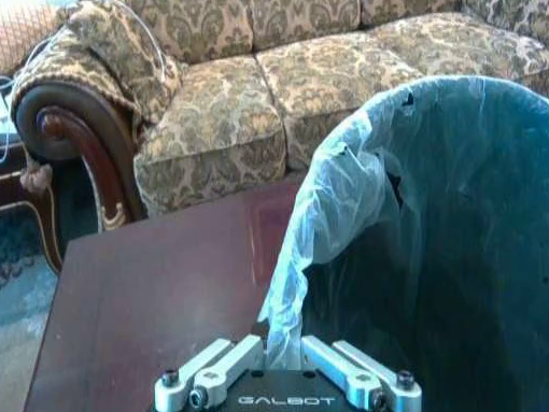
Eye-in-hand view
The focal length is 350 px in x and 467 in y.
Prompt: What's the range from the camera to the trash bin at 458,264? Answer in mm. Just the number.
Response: 280

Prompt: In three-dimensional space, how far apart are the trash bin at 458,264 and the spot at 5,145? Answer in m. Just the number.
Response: 1.308

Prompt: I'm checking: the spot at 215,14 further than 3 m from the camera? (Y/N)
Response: N.

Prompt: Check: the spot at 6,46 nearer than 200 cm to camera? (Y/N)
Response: Y.

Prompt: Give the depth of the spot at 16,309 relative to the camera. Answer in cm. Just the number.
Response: 132.6

